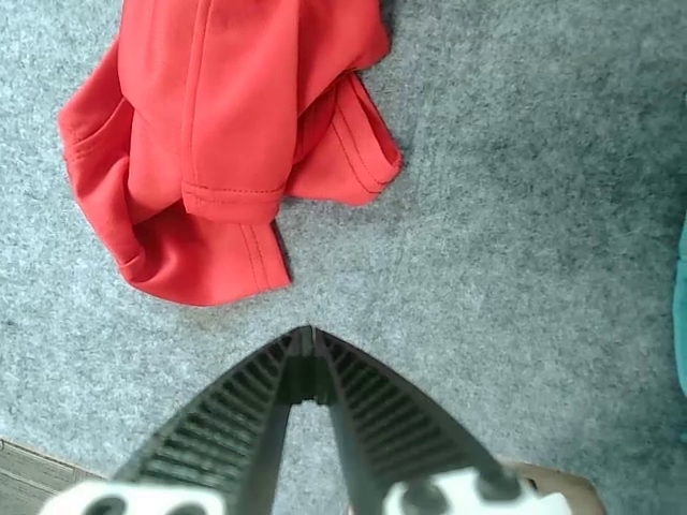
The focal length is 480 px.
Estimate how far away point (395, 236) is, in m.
0.25
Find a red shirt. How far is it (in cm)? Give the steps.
Position in the image: (216, 129)
Endpoints: (62, 152), (400, 152)
Size in pixels = 400 − 62 = 338 px
Physical size ≈ 15.7 cm
Distance = focal length × physical size / size in pixels = 480 × 15.7 / 338 = 22.3 cm
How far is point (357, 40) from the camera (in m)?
0.21
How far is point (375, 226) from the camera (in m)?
0.25
